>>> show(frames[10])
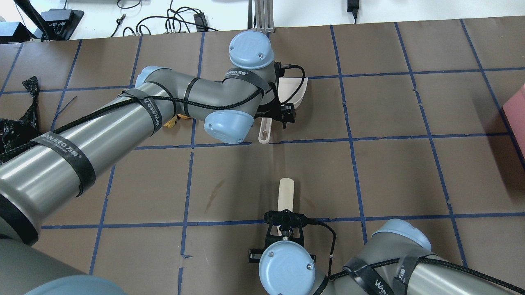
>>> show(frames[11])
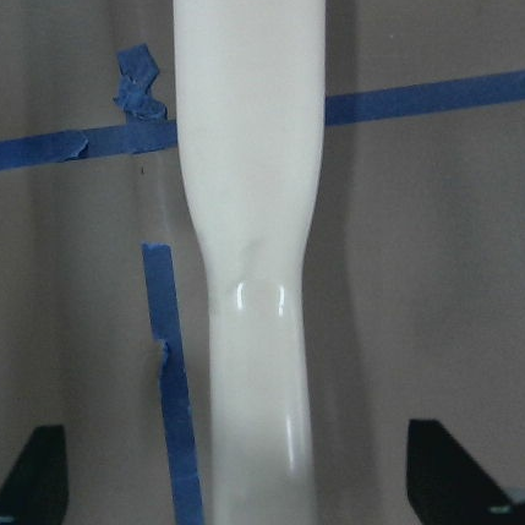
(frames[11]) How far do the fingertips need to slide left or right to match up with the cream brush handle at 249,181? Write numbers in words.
Four millimetres right.
